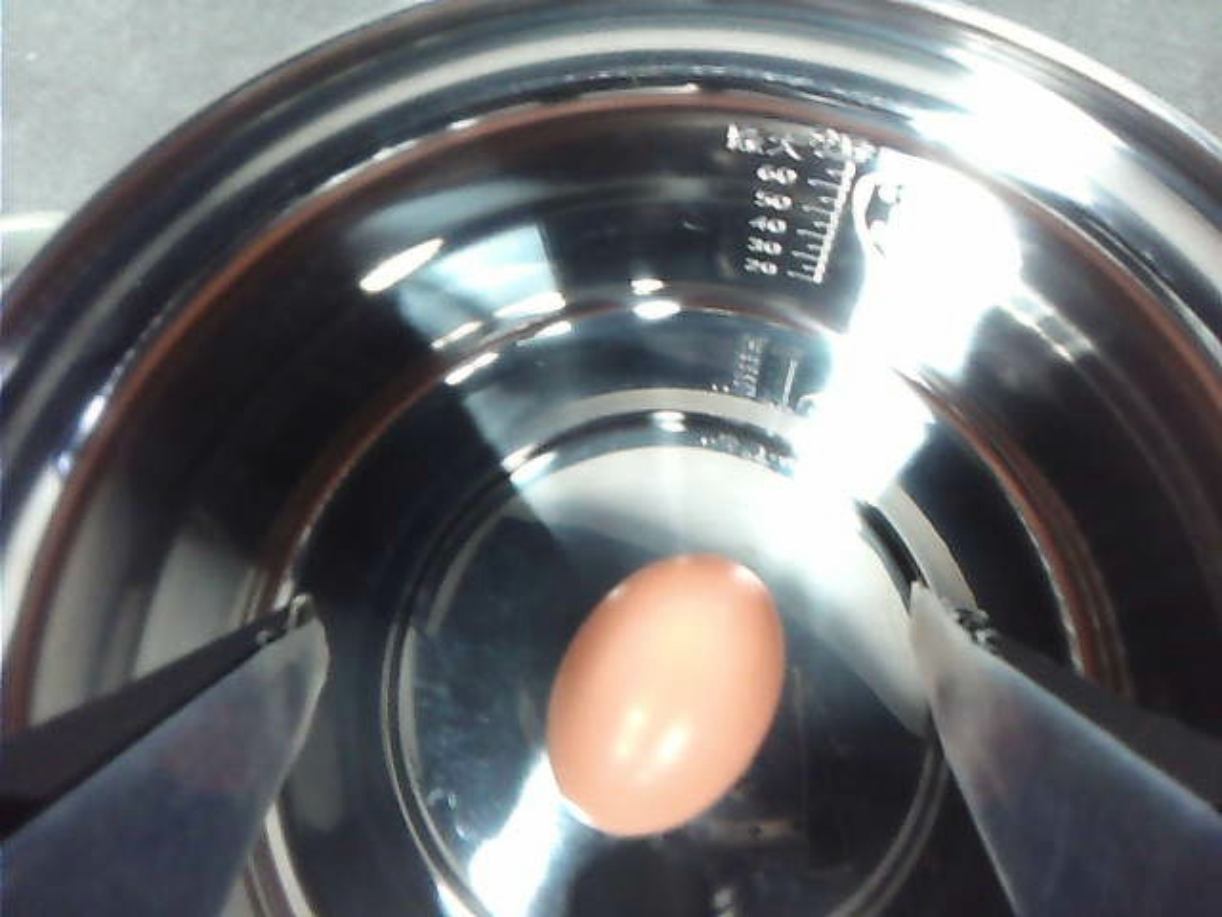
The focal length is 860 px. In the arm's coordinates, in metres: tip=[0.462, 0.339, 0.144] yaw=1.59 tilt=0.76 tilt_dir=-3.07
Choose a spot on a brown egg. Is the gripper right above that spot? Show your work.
Brown egg: at (667, 692)
Where the gripper would land: (632, 657)
Offset right in the picture: about 0.007 m
Offset up in the picture: about -0.007 m
Picture right, in the arm's axes = (cos(yaw), sin(yaw)) = (cos(1.59), sin(1.59)) = (-0.019, 1.000)
Picture up, in the arm's axes = (-sin(yaw), cos(yaw)) = (-1.000, -0.019)
Move = offset right * picture right + offset up * picture up = 0.007 * (-0.019, 1.000) + (-0.007) * (-1.000, -0.019) = (0.007, 0.007) m
Target = tip + move = (0.462, 0.339) + (0.007, 0.007) = (0.469, 0.346) m
Length of the move = sqrt(0.007^2 + 0.007^2) = 0.010 m
Lined up (within 0.02 m)? 0.010 < 0.02, so yes
